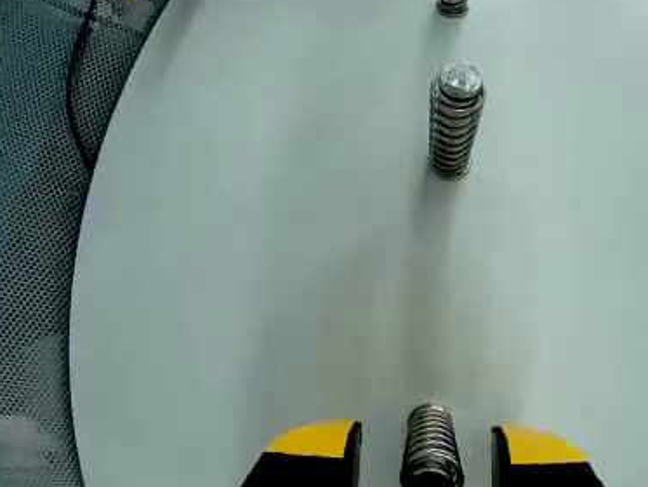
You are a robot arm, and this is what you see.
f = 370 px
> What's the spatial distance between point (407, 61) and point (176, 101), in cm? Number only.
12.7
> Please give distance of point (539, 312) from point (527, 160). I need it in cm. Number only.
6.2
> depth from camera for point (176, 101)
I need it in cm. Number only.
18.8
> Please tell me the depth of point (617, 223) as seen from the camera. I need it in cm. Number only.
11.5
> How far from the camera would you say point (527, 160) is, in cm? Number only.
13.1
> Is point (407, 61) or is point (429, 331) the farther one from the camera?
point (407, 61)
